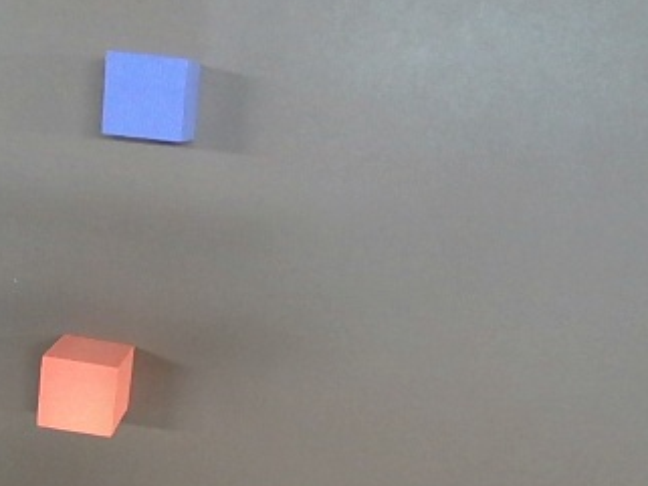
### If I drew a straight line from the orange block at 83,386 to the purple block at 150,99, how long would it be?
23.2 cm

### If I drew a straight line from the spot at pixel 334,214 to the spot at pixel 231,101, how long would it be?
12.2 cm

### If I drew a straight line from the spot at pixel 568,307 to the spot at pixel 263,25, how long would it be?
33.6 cm

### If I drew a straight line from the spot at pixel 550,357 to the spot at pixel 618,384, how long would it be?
6.3 cm

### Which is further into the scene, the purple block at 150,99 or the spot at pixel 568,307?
the spot at pixel 568,307

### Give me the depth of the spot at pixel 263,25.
61.3 cm

